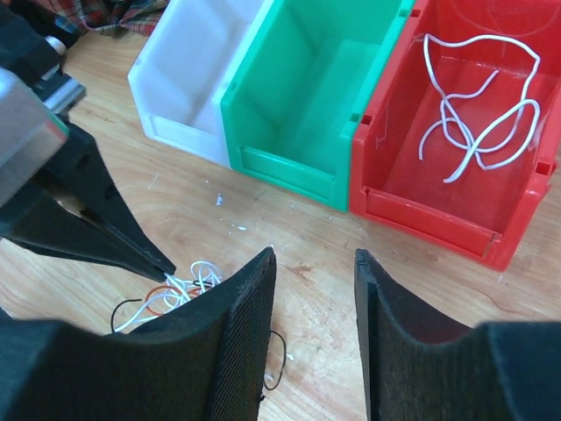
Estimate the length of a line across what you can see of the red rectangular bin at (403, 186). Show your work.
Real span ≈ 12.1 cm
Opposite edges: (385, 68), (560, 138)
Apparent span = √((560 − 385)² + (138 − 68)²) = 188 px
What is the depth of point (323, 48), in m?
0.383
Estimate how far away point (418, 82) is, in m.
0.303
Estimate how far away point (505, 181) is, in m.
0.291
